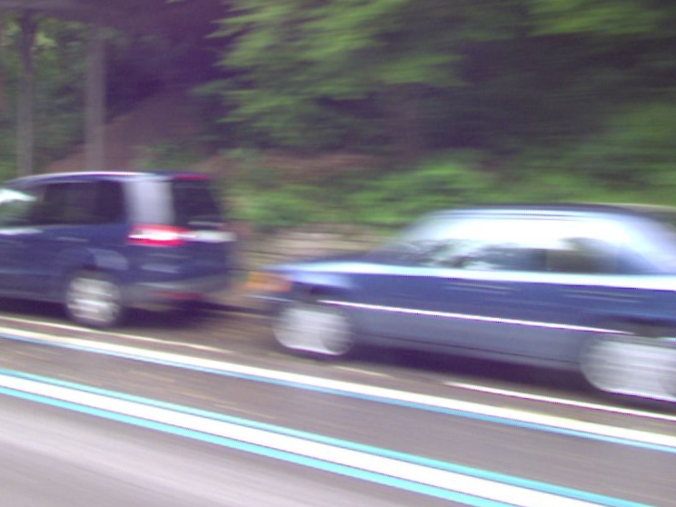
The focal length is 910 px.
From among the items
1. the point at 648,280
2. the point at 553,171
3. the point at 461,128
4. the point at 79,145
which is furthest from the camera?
the point at 79,145

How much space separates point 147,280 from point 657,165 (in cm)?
641

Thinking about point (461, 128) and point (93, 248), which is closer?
point (93, 248)

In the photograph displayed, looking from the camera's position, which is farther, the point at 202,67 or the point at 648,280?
the point at 202,67

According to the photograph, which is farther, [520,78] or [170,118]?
[170,118]

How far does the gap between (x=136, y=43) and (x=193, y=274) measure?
13.5 meters

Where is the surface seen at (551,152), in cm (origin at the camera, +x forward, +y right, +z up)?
(1320, 295, 141)

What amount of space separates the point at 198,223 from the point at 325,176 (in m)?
5.84

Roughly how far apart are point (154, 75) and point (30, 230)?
12819mm

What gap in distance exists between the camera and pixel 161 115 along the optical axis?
20.7 metres

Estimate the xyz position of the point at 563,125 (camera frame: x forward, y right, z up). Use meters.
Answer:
(13.79, 3.26, 1.84)

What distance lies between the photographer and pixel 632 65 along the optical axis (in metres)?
15.6

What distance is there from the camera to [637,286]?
6.94 m

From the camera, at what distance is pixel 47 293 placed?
1029 cm

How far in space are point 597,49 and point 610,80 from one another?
2387 millimetres

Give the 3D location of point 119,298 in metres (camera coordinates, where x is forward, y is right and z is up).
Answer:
(9.57, -2.34, -0.47)

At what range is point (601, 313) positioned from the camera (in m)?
6.97

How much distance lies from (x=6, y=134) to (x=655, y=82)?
564 inches

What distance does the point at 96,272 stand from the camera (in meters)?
10.2

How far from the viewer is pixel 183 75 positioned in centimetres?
2377

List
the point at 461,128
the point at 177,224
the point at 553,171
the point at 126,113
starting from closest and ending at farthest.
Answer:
the point at 177,224
the point at 553,171
the point at 461,128
the point at 126,113

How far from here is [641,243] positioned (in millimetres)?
6989

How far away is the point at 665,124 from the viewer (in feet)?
38.0
